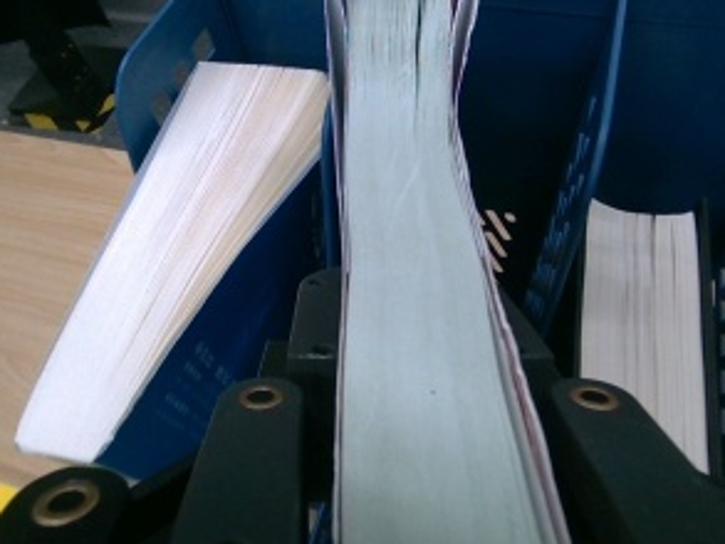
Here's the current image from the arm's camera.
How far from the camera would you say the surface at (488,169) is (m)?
0.282 m from the camera.

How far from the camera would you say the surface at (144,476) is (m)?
0.174 m from the camera.

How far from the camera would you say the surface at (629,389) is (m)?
0.179 m from the camera.

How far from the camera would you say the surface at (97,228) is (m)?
0.513 m from the camera.

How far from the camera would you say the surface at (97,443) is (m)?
0.151 m from the camera.

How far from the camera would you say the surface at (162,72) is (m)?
0.214 m from the camera.

